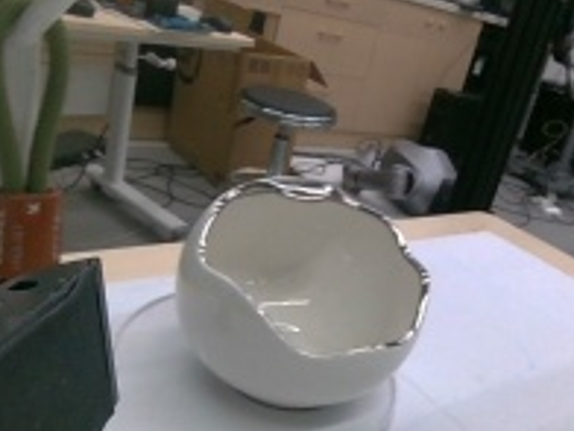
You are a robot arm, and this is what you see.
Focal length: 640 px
1. What's the camera's distance to the green loop strap at 24,77?
0.22 m
2. Point 36,429 nearer to the lens than point 408,4? Reply YES or NO.
YES
3. Find the depth of point 352,192.
2.61 m
4. At what distance from the camera does point 349,159 appear?
3.12 m
5. What depth would a depth sensor at the camera report for point 399,121?
3.59 m
6. Of point 496,241 and point 411,148, is the latter farther from the camera? Reply YES or NO.
YES
